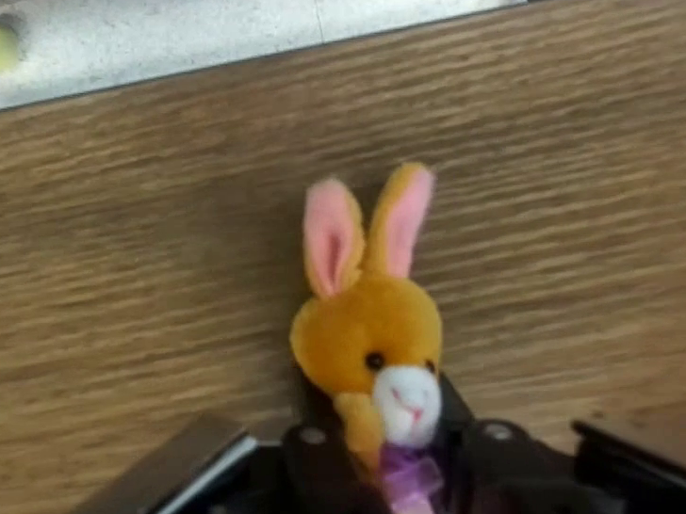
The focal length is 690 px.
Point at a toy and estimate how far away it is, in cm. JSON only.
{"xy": [367, 322], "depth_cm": 14.5}
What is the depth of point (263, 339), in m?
0.165
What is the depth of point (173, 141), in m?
0.150
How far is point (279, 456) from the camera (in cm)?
12.1
